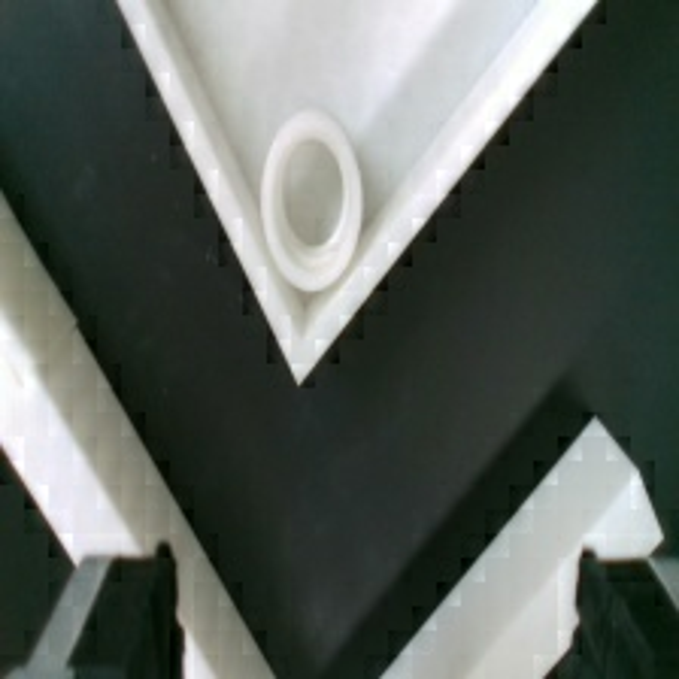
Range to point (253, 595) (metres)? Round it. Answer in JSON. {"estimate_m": 0.21}
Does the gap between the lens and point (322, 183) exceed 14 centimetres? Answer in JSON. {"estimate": true}
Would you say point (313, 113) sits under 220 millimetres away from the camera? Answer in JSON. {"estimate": true}
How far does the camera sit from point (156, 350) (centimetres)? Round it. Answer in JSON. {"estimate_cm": 19}
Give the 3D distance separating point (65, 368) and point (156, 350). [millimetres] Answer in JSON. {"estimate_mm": 31}
